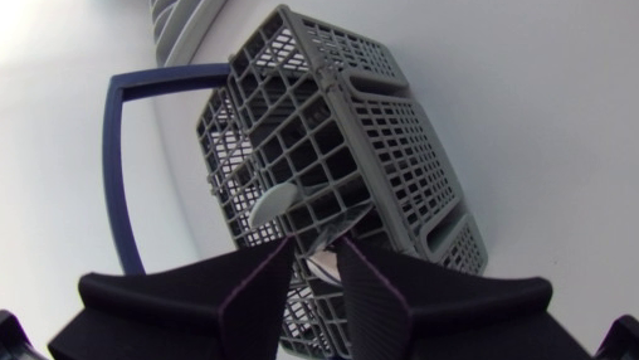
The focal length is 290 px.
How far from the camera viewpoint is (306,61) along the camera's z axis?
0.14 meters

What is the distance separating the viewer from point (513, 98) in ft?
0.55

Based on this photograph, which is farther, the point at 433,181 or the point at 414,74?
the point at 414,74

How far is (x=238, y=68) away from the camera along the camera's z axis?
179 mm

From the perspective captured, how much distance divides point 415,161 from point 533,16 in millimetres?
148

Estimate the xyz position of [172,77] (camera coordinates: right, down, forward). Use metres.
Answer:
(-0.094, -0.065, 0.158)

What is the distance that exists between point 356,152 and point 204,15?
40.2cm

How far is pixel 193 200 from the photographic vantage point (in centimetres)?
57.4

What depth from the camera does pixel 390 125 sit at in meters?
0.17

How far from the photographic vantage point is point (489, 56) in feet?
0.56

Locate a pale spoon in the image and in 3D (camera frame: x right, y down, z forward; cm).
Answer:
(274, 200), at (-2.3, 1.1, 14.3)

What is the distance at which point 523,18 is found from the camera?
0.14 m

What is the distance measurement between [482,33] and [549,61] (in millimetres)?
57

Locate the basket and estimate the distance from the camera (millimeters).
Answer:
(390,127), 165 millimeters

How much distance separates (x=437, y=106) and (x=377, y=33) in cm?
8.7

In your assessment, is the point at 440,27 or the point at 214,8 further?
the point at 214,8

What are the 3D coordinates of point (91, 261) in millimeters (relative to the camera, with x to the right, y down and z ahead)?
(-488, 181, 450)

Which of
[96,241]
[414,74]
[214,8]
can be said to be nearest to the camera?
[414,74]

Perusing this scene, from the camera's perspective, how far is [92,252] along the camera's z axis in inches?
18.05
